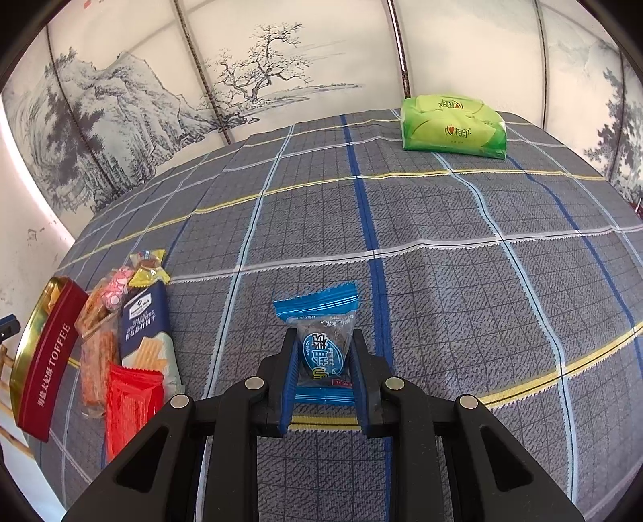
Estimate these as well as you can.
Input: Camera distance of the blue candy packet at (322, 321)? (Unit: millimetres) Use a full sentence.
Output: The distance from the camera to the blue candy packet at (322, 321) is 117 mm.
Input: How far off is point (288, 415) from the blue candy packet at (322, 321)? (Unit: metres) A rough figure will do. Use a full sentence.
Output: Measured point to point, the blue candy packet at (322, 321) and point (288, 415) are 0.05 m apart.
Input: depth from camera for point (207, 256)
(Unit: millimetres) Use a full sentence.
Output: The depth of point (207, 256) is 212 mm.
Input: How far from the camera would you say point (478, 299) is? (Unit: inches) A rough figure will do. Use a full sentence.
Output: The camera sees point (478, 299) at a depth of 5 in.
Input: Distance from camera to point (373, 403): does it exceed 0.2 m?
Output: Nope.
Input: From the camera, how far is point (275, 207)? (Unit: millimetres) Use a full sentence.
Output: The depth of point (275, 207) is 237 mm.
